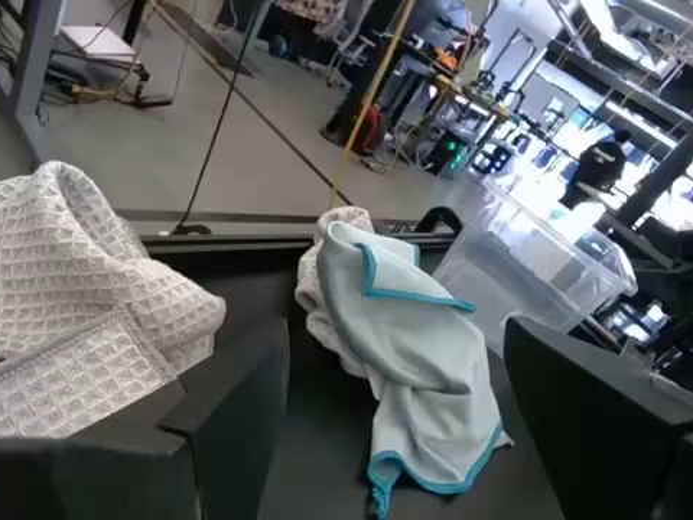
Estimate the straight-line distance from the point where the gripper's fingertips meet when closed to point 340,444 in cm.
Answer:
23.0

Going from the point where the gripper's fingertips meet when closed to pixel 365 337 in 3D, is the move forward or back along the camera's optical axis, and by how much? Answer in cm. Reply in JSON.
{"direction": "forward", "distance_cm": 22.0}

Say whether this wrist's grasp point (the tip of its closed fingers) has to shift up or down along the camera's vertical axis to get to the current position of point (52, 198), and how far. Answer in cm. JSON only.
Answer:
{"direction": "up", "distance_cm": 5.0}

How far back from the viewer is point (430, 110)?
4.710 metres

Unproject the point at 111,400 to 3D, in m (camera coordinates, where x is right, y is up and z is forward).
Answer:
(-0.095, -0.057, 0.189)

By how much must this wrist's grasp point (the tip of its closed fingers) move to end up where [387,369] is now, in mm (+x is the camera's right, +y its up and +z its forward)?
(17, -56, 220)

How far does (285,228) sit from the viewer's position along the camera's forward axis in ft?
8.488

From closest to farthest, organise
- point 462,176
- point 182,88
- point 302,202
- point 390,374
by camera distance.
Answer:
1. point 390,374
2. point 302,202
3. point 182,88
4. point 462,176

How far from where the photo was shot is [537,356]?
0.090 meters

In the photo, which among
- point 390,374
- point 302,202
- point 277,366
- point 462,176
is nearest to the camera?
point 277,366

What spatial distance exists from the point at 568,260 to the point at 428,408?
22.3 centimetres

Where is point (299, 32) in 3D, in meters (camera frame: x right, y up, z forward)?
(-0.504, 2.450, 5.065)

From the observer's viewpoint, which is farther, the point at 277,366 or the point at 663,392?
the point at 277,366

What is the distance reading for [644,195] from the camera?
1099mm

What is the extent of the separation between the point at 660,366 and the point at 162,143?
2504mm

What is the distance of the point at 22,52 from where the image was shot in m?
1.909

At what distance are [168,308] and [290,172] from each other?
3.088 m

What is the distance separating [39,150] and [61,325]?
1983mm

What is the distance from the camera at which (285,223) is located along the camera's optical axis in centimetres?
264.0

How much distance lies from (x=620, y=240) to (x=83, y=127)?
2.287 meters

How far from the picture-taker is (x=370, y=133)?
432.5 cm

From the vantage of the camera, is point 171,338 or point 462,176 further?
point 462,176

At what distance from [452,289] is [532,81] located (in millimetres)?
4776

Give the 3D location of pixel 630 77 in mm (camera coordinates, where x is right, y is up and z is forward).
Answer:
(2656, 1710, 4328)

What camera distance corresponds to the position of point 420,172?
504.3 centimetres

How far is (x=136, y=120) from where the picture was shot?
2602 mm
